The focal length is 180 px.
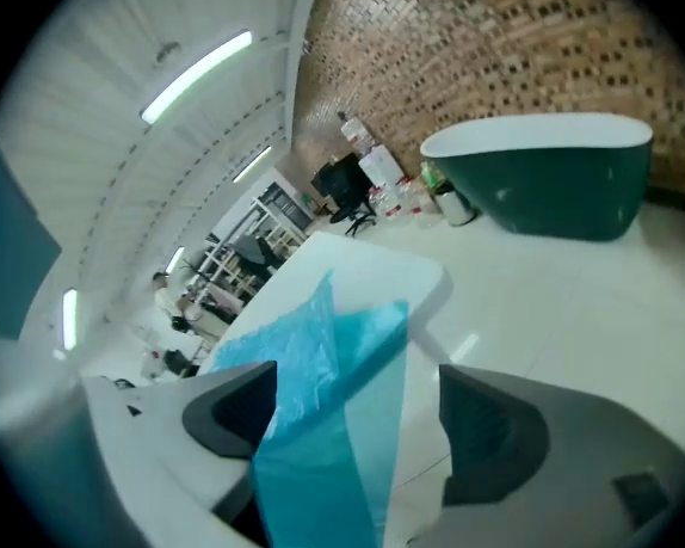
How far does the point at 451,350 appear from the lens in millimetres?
674

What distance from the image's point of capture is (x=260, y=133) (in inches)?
126.97

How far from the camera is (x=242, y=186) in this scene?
4317 mm

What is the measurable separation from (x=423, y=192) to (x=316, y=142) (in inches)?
107.69

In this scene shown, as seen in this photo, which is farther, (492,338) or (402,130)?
(402,130)

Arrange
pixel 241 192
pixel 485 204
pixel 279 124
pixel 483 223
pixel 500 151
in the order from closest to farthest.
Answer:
pixel 500 151 < pixel 485 204 < pixel 483 223 < pixel 279 124 < pixel 241 192

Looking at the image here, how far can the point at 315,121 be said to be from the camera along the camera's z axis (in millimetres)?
2449

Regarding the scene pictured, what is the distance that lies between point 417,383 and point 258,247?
2257 millimetres

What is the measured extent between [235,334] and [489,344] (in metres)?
0.959

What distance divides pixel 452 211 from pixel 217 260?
17.029ft

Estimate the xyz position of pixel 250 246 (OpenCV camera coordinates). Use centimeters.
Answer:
(-118.3, -35.4, 217.4)

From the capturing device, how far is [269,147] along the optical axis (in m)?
3.432

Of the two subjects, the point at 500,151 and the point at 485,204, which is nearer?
the point at 500,151

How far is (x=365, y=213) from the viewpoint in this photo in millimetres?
2792

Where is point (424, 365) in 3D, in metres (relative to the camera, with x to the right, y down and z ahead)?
(0.371, 0.423, 0.715)

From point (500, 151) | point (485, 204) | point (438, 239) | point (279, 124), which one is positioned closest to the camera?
point (500, 151)

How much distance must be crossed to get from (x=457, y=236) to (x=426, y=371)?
958 millimetres

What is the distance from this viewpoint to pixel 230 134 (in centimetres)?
249.0

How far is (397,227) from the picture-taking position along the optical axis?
193.2 cm

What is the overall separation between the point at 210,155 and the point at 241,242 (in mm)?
2113

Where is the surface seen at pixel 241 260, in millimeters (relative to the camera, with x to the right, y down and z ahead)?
(-1310, -176, 2189)

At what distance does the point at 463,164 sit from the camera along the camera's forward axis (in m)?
0.682

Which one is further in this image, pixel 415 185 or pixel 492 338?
pixel 415 185
